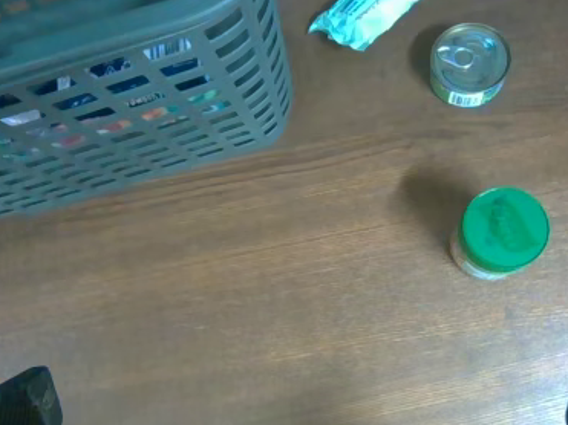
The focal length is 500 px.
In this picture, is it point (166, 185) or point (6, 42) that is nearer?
point (166, 185)

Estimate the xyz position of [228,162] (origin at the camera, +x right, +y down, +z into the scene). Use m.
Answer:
(-0.056, -0.052, 0.525)

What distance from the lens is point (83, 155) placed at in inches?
15.97

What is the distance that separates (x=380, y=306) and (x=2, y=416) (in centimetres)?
40.7

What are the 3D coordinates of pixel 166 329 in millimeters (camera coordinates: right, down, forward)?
(-115, 115, 497)

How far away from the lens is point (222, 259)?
0.502 meters

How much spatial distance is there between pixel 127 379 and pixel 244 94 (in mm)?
304

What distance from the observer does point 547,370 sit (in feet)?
1.376

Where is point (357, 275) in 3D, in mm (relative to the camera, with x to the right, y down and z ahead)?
(71, 61, 471)

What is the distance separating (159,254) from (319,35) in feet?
0.945

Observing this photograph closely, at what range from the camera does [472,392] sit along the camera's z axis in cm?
42.8

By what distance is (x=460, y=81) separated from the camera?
46.6cm

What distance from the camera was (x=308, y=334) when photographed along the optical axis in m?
0.468

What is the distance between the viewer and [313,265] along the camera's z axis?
482 millimetres

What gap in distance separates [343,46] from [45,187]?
328mm

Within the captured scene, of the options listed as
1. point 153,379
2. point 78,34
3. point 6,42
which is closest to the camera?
point 78,34

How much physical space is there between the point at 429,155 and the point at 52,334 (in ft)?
1.381

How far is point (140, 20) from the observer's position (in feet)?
0.789

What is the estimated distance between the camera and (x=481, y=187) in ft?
1.534

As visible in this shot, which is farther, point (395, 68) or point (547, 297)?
point (395, 68)

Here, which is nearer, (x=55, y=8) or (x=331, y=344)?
(x=331, y=344)

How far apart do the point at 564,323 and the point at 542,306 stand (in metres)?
0.023

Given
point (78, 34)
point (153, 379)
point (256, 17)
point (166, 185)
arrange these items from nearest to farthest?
point (78, 34)
point (256, 17)
point (153, 379)
point (166, 185)
